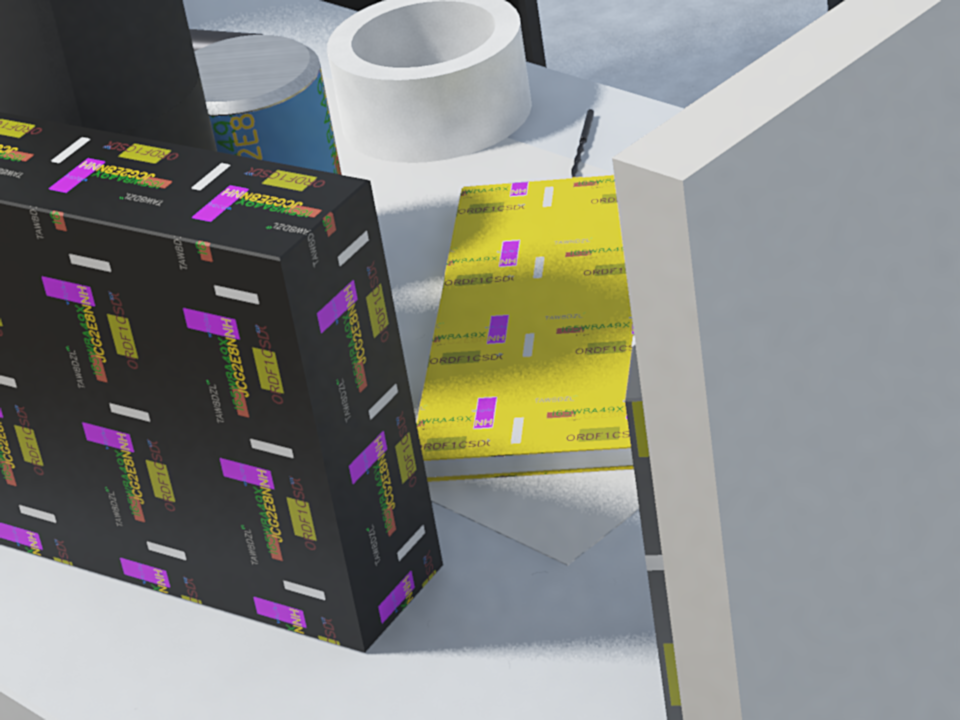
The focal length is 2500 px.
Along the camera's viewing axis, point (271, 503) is 94 centimetres out.
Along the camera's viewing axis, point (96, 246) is 91 centimetres out.
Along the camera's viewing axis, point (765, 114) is 55 centimetres out.
